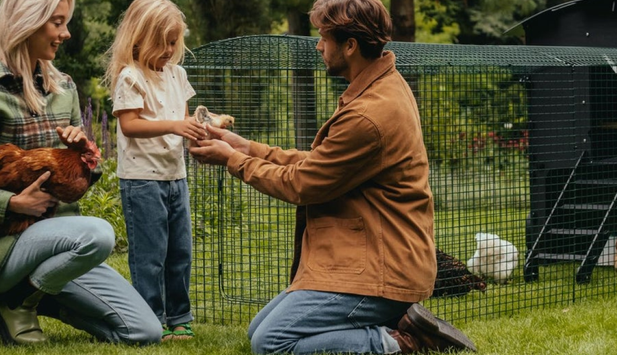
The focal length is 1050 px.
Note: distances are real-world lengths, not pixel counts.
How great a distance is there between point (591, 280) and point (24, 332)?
3669 mm

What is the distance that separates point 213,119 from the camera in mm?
4518

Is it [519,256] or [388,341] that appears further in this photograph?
[519,256]

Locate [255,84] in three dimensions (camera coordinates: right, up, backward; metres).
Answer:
(-0.27, 0.47, -5.32)

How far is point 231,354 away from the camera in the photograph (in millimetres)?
4224

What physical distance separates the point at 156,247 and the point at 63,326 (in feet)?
2.21

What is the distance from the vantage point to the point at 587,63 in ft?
19.5

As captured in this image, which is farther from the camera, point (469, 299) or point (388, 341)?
point (469, 299)

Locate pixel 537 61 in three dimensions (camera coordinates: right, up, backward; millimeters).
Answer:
(1220, 618, -5679)

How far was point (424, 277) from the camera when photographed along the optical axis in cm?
414

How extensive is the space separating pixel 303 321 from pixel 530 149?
3.04 metres

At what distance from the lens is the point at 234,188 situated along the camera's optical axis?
7.68m

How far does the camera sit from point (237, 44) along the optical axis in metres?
5.01

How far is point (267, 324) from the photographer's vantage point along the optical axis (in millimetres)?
4156

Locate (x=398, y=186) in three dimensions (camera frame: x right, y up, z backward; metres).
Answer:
(0.35, -0.03, -4.11)

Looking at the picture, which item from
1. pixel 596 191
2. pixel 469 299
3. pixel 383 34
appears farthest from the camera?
pixel 596 191

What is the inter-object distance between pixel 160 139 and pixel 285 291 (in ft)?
2.86

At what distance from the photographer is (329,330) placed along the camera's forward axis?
4.13 m

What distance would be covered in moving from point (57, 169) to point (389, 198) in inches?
51.3

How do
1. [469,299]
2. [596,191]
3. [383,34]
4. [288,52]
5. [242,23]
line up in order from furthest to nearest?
[242,23] > [596,191] > [469,299] > [288,52] > [383,34]

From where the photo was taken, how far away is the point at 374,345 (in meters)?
4.14

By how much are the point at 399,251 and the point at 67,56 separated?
14.8 meters

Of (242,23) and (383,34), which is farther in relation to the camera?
(242,23)
